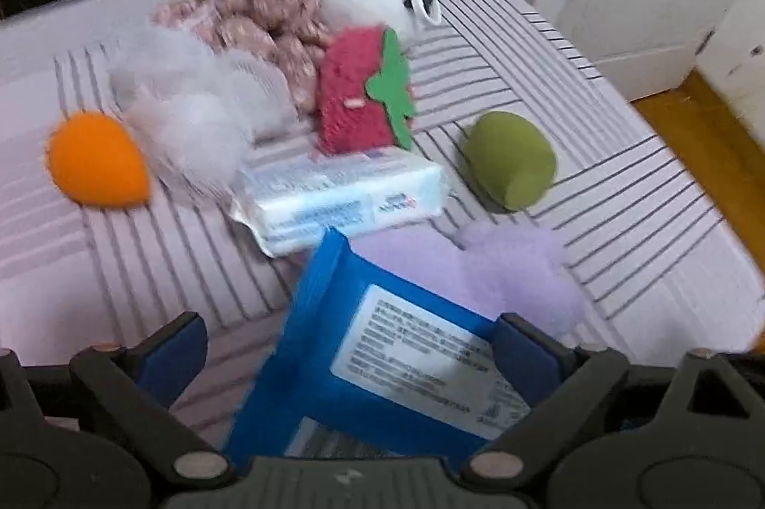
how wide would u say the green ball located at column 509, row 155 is Measured across, the green ball located at column 509, row 155 comes to 49 mm.
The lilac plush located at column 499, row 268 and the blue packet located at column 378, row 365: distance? distance from the lilac plush located at column 499, row 268 to the blue packet located at column 378, row 365 is roughly 64 mm
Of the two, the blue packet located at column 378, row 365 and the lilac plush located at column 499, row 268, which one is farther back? Of the blue packet located at column 378, row 365 and the lilac plush located at column 499, row 268, the more remote from the camera is the lilac plush.
